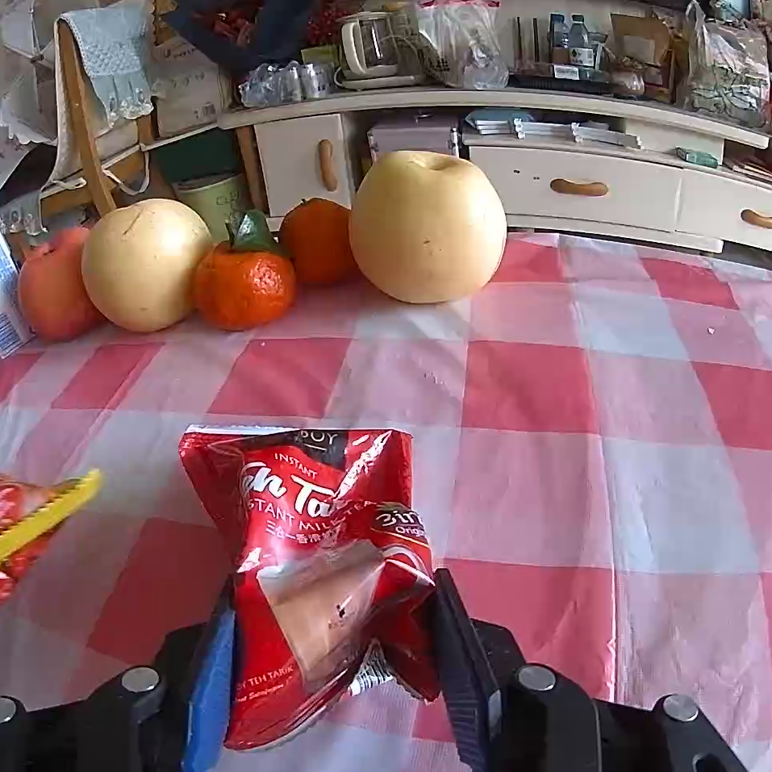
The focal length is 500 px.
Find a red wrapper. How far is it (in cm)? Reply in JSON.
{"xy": [323, 547], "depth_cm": 12.2}
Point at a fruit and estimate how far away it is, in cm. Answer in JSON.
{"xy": [427, 228], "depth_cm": 20.3}
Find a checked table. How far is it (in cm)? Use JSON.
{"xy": [629, 450], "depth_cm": 16.2}
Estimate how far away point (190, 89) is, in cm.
112.5
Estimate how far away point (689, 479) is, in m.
0.15
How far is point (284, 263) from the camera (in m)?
0.24
